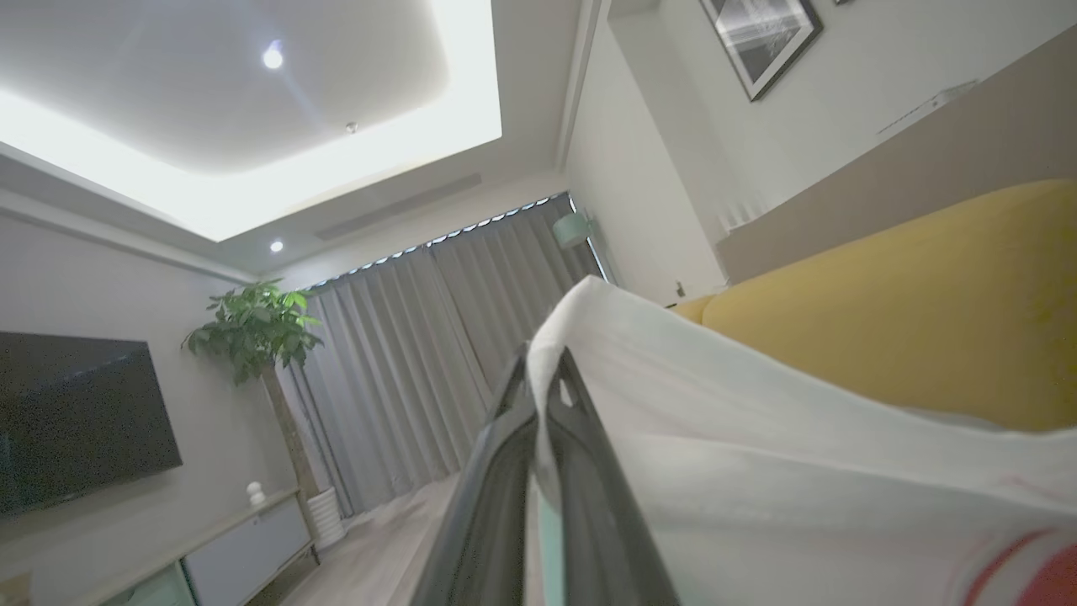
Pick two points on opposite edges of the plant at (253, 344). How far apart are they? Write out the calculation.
Real size ≈ 59.4 cm
Endpoints: (238, 292), (262, 373)
Apparent size = √((262 - 238)² + (373 - 292)²) = 84 px
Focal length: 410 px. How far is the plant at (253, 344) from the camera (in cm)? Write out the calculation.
Distance from the camera = focal length · real size / apparent size = 410 · 59.4 / 84 = 289.9 cm
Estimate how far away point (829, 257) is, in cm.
101.9
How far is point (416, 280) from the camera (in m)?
3.773
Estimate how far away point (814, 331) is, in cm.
104.0
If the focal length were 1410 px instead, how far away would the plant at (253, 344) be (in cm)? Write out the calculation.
Distance from the camera = focal length · real size / apparent size = 1410 · 59.4 / 84 = 997.1 cm
